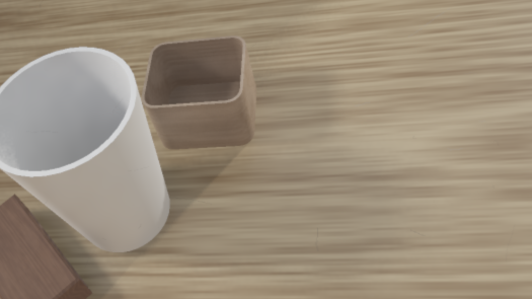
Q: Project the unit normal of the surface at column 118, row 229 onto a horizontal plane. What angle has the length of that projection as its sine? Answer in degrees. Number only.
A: 83
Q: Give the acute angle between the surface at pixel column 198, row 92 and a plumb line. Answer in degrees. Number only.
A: 90
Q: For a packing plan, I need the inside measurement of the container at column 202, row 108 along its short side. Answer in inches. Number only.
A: 2.2
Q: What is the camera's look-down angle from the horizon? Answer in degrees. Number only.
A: 54
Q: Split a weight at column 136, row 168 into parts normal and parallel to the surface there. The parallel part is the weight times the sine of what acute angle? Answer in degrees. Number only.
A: 84
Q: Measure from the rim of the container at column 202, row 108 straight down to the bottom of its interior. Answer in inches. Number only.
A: 1.8
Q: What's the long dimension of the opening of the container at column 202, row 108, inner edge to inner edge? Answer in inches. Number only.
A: 2.5
